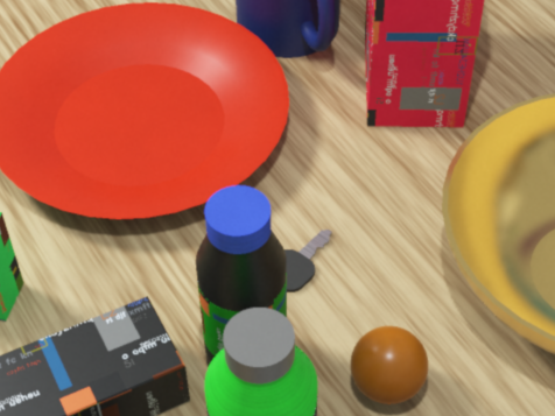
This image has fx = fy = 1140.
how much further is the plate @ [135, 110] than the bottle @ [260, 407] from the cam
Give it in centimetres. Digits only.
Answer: 24.5
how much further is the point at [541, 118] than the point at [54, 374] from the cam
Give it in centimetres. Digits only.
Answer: 9.8
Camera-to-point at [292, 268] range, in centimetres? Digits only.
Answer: 64.1
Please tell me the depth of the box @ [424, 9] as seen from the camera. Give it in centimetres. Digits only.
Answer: 64.4
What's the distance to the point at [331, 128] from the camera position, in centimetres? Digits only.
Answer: 71.6
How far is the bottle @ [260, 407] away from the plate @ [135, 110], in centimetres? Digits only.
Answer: 29.7
